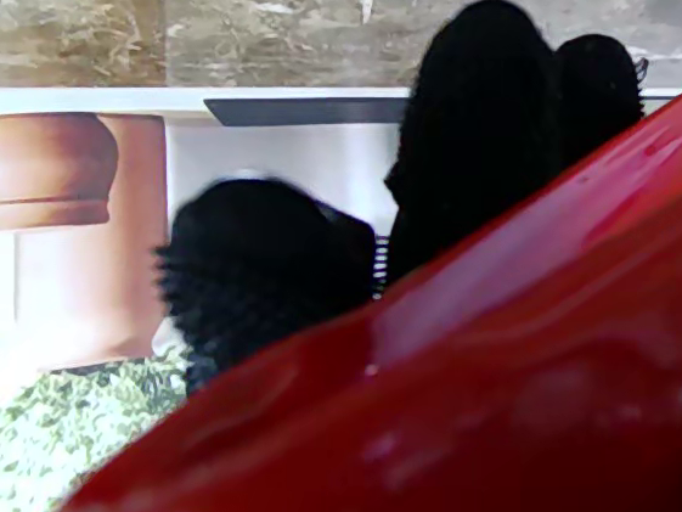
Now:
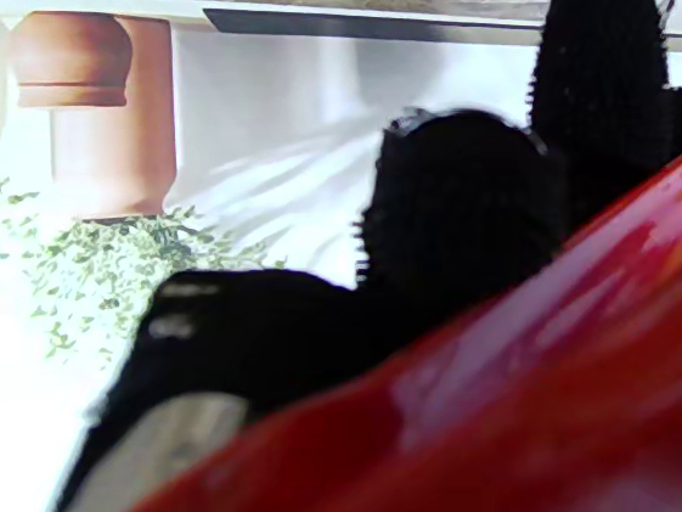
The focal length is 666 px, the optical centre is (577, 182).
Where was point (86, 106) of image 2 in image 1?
[60, 226]
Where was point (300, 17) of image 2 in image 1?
[321, 102]
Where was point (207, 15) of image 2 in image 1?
[208, 107]
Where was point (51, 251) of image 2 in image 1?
[10, 414]
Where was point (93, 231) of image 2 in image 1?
[63, 384]
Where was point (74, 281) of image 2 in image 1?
[39, 452]
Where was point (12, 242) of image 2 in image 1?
out of view
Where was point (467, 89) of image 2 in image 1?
hidden
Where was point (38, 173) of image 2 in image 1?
out of view
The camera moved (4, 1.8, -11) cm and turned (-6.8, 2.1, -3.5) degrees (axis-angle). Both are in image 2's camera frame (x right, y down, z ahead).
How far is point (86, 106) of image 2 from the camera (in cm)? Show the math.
Match in image 1: (60, 226)
Lens distortion: small
Corrected for the turn = (60, 226) rotated by (6.8, -2.1, 3.5) degrees = (19, 114)
Shift in x = 19 - 86 = -67 px
Pixels from centre = 19 - 577 = -558 px
Depth = (focal length · move right - pixels from centre · move ahead) / shift = (666 · 4 - (-558) · (-11)) / (-67) = (2664 - 6138) / (-67) = -3474 / (-67) = 51.9 cm
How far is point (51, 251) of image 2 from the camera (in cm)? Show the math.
Match in image 1: (10, 414)
Lens distortion: too large to triangulate
Depth by eye ≈ 51.2 cm
